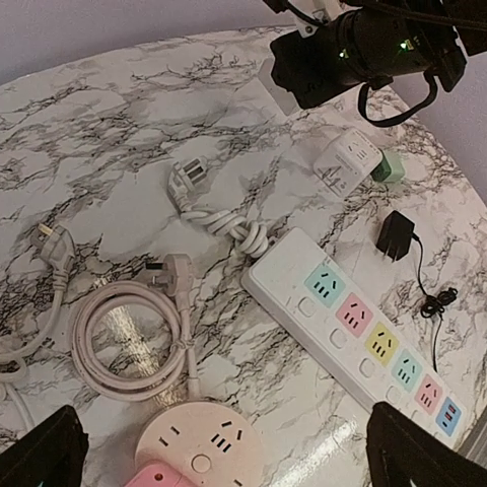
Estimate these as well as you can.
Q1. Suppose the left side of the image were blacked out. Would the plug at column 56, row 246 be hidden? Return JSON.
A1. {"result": "yes"}

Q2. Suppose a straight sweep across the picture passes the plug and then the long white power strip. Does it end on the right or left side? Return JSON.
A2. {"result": "right"}

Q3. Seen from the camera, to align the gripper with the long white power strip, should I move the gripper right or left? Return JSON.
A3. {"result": "right"}

